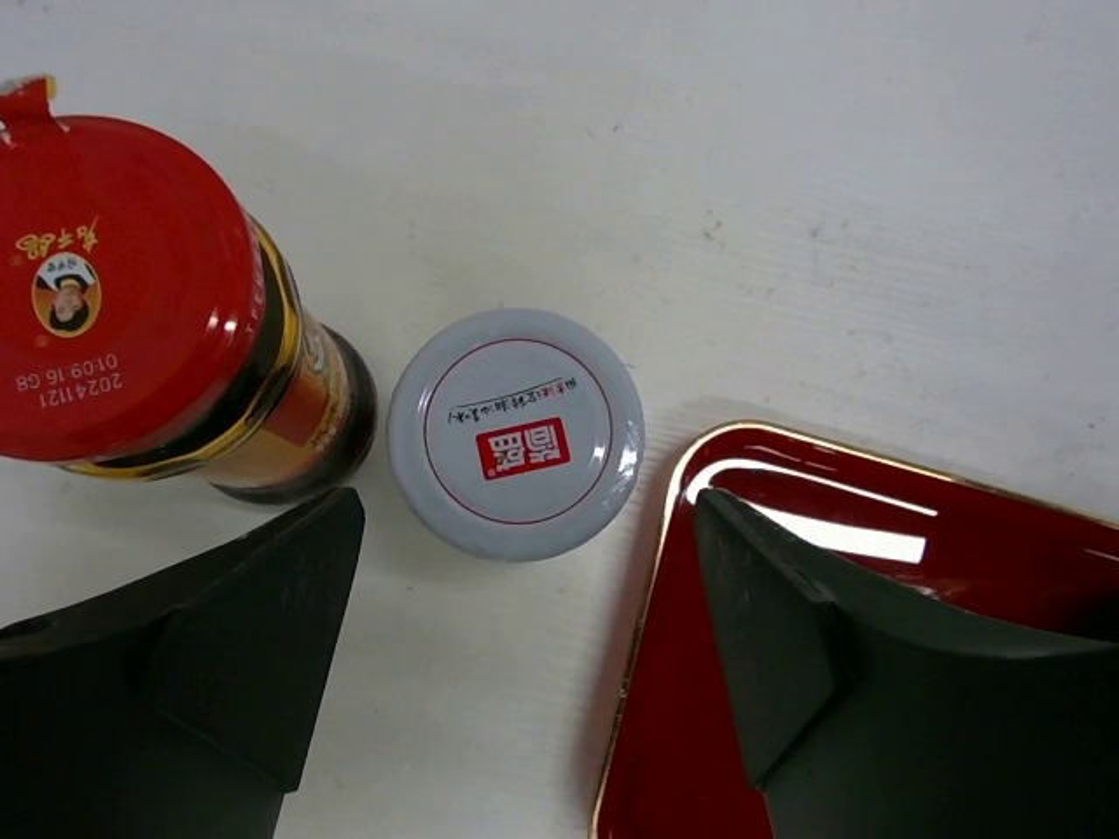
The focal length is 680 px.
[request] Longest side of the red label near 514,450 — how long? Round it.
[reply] 2 centimetres
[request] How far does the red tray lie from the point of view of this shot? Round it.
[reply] 26 centimetres
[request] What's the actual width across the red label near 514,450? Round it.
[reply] 1 centimetre
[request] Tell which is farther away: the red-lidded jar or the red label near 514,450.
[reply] the red label
